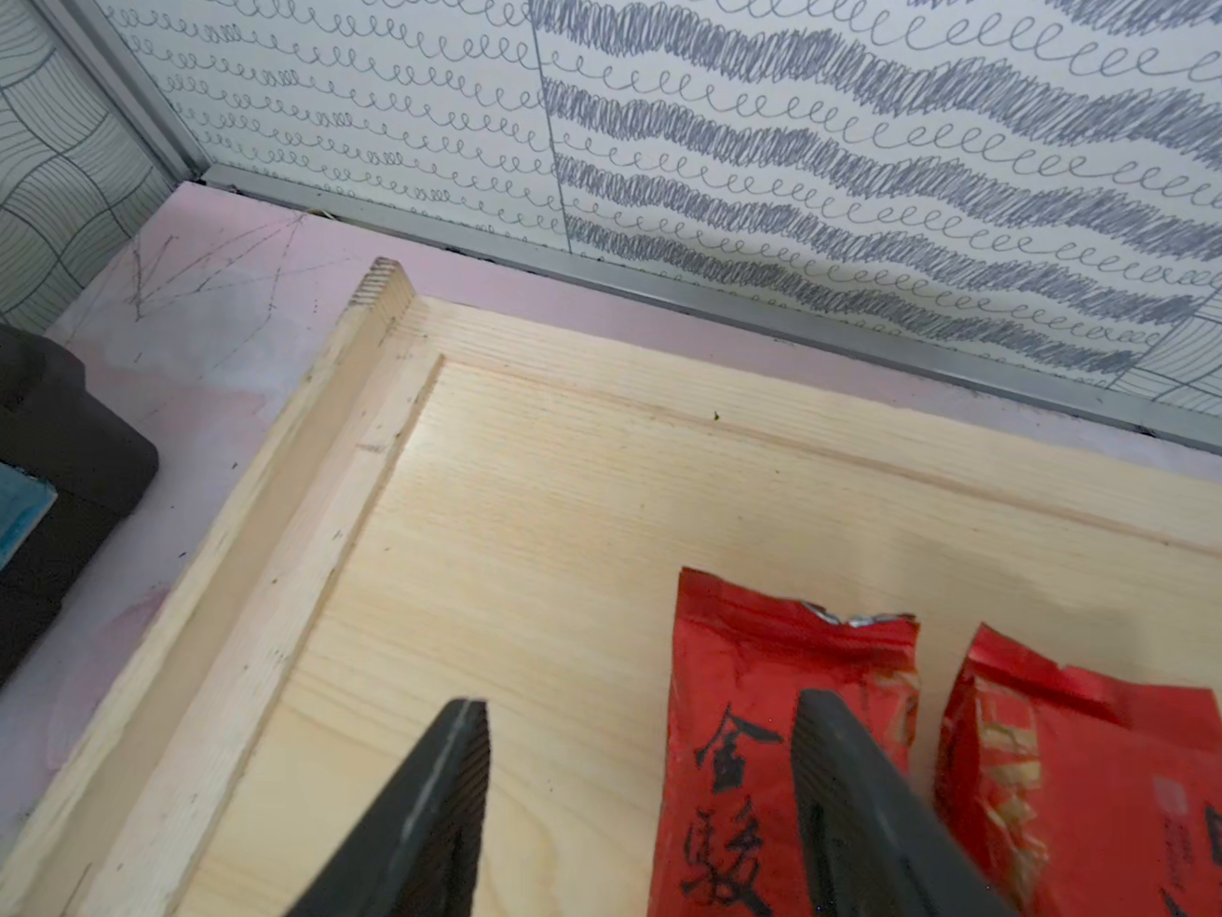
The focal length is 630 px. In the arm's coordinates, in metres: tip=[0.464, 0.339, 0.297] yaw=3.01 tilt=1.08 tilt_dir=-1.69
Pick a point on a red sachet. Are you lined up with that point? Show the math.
Red sachet: at (1099, 795)
Going straight down, the gripper lands at: (643, 768)
Offset right in the picture ≈ 0.086 m
Offset up in the picture ≈ -0.006 m
Picture right, in the arm's axes = (cos(yaw), sin(yaw)) = (cos(3.01), sin(3.01)) = (-0.991, 0.131)
Picture up, in the arm's axes = (-sin(yaw), cos(yaw)) = (-0.131, -0.991)
Move = offset right · picture right + offset up · picture up = 0.086 · (-0.991, 0.131) + (-0.006) · (-0.131, -0.991) = (-0.084, 0.017) m
Goal = tip + move = (0.464, 0.339) + (-0.084, 0.017) = (0.380, 0.356) m
Length of the move = √((-0.084)² + 0.017²) = 0.086 m
Lined up (within 0.02 m)? 0.086 ≥ 0.02, so no
